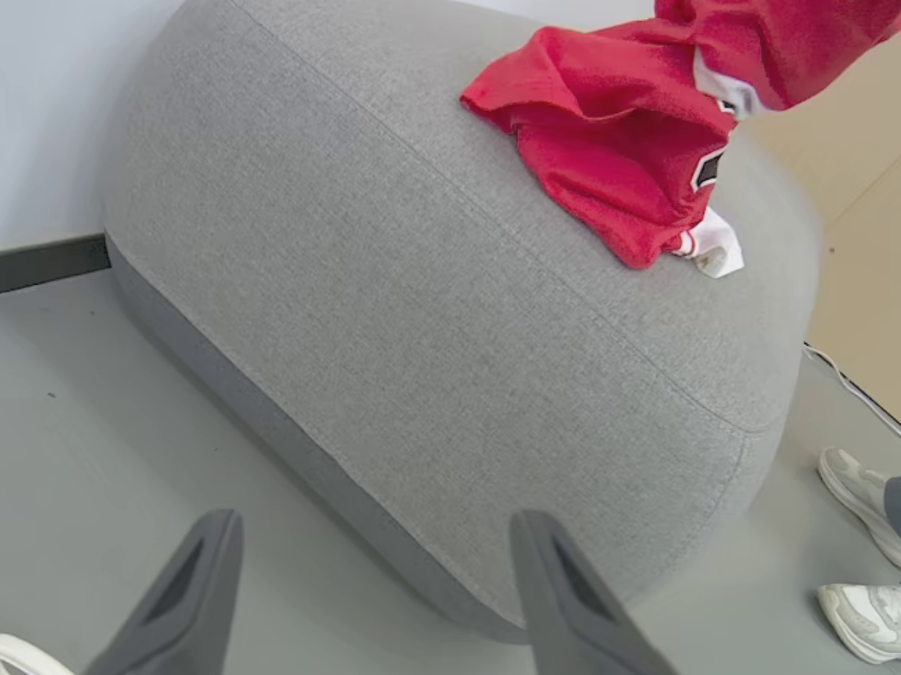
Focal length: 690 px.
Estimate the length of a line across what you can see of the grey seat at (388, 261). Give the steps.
True size ~ 52.2 cm
Edges: (126, 113), (763, 474)
Apparent size = sqrt((763 - 126)**2 + (474 - 113)**2) = 732 px
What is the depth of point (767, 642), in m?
0.848
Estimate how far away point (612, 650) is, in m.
0.074
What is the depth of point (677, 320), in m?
0.416
